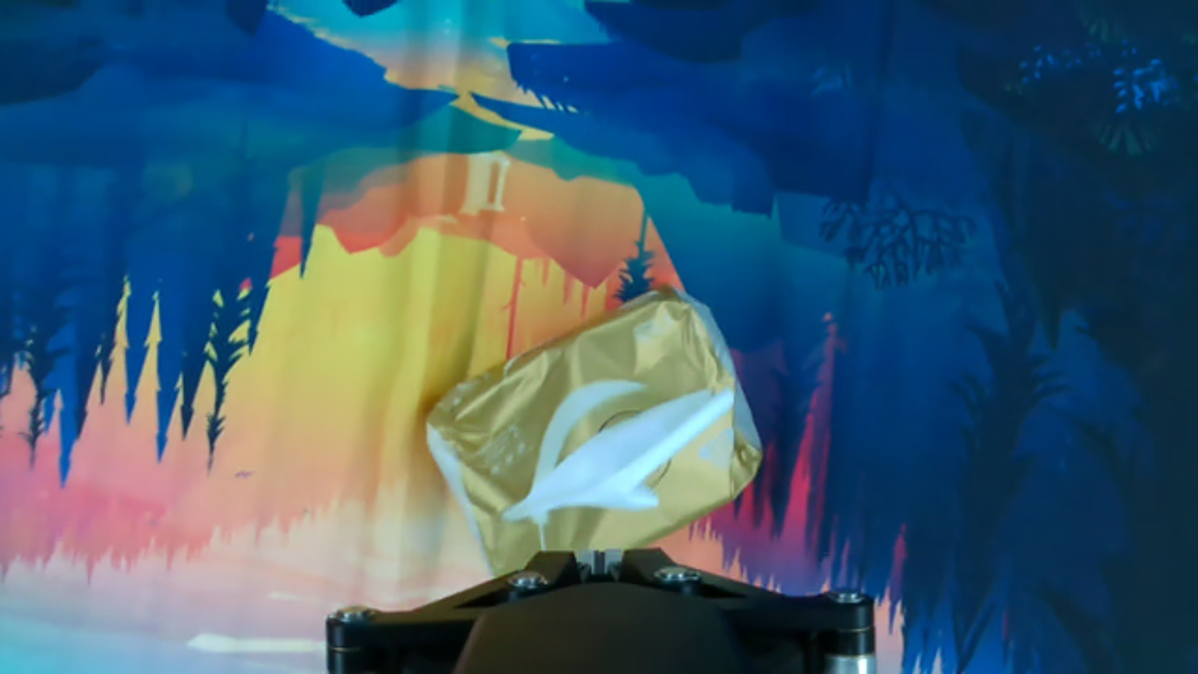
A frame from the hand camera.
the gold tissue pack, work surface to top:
3 inches
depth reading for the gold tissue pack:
14 inches
